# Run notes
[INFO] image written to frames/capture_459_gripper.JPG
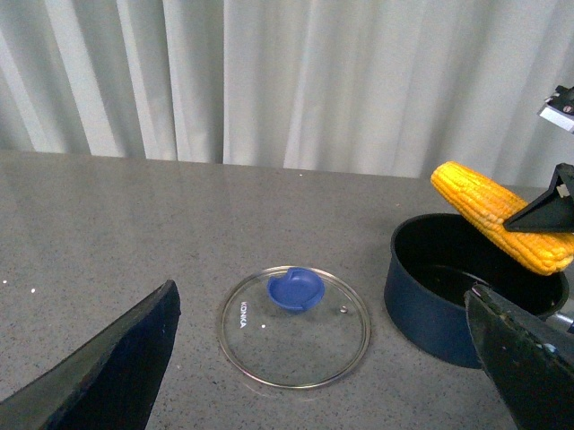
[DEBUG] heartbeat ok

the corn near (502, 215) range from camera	34.3 cm
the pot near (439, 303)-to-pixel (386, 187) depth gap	36.6 cm
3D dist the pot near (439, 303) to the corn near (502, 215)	10.8 cm
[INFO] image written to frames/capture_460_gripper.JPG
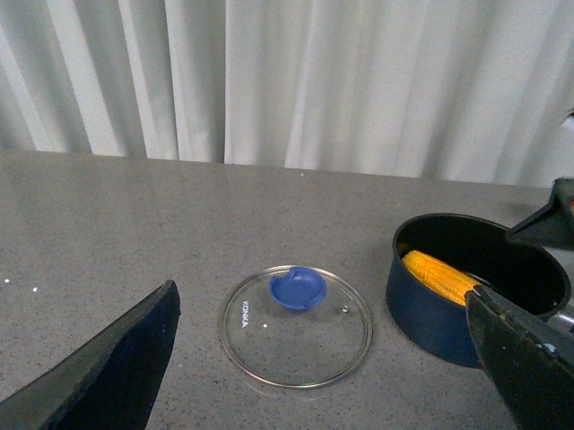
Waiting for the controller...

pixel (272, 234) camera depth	54.9 cm
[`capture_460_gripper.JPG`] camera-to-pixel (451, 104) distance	66.7 cm
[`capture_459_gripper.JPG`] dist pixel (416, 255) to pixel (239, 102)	42.8 cm
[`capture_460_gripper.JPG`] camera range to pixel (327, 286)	45.1 cm
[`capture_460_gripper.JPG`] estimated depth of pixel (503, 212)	61.5 cm
